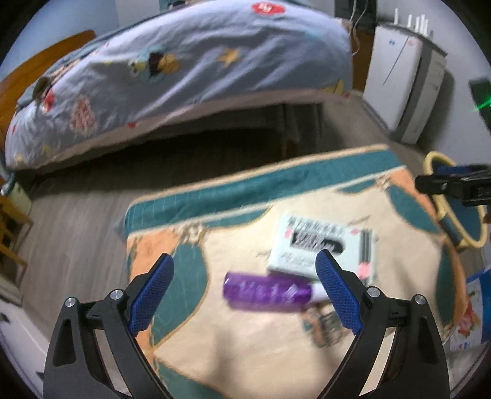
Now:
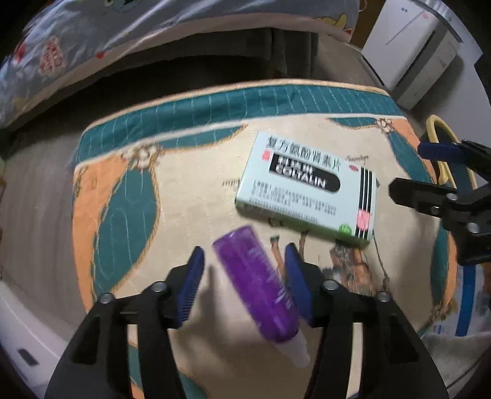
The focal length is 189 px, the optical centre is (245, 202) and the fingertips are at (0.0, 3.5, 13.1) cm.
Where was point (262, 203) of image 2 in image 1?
[286, 269]
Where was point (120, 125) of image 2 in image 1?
[169, 204]
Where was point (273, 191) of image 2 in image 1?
[294, 260]
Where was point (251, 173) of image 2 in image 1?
[277, 248]
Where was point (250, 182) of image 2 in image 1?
[276, 255]
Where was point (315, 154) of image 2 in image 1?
[325, 226]
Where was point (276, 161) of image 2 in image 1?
[295, 238]
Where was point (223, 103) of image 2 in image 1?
[252, 190]
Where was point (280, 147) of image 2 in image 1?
[297, 225]
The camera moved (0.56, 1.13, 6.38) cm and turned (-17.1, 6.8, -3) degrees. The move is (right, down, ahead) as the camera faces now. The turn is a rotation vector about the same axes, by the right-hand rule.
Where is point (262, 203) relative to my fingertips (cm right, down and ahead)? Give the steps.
Match in image 1: (286, 269)
Lens distortion: small
Corrected for the turn = (286, 269) rotated by (17.1, -6.8, 3) degrees = (259, 211)
Disparity in y = 211 - 203 = 8 px, too small to triangulate
Estimated depth ~ 14.2 cm
Right of the camera = (x - centre x) * depth / focal length = (262 - 245) * 14.2 / 189 = 1.3 cm
Down from the camera = (y - centre y) * depth / focal length = (203 - 202) * 14.2 / 189 = 0.1 cm
Offset = (right, down, depth) - fingertips = (1.3, 0.1, 14.2) - (0.0, 3.5, 13.1) = (1.3, -3.4, 1.1) cm
Between the fingers? no
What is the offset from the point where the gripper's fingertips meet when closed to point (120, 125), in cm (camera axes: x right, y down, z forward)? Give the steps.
Match in image 1: (169, 204)
Lens distortion: too large to triangulate
Estimated depth ~ 16.8 cm
Right of the camera ~ -14.3 cm
Down from the camera ~ -8.9 cm
Offset = (right, down, depth) - fingertips = (-14.3, -8.9, 16.8) - (0.0, 3.5, 13.1) = (-14.3, -12.4, 3.7) cm
Between the fingers? no
